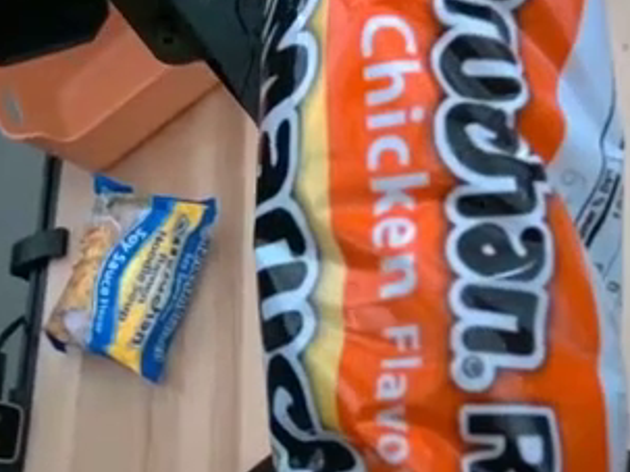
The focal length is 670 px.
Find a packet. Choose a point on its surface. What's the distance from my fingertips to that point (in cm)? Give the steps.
Where the fingertips would meet: pixel (421, 437), depth ≈ 10.9 cm
Packet: pixel (117, 315), depth ≈ 46.5 cm
Forward = object depth − fingertip depth = 46.5 − 10.9 = 35.6 cm
Right of the fingertips ≈ -17.6 cm
Down from the fingertips ≈ -2.4 cm
Straight-line distance = √(forward² + right² + down²) = √(35.6² + (-17.6)² + (-2.4)²) = 39.8 cm
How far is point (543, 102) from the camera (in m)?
0.064
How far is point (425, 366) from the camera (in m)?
0.058
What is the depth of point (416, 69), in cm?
6.1
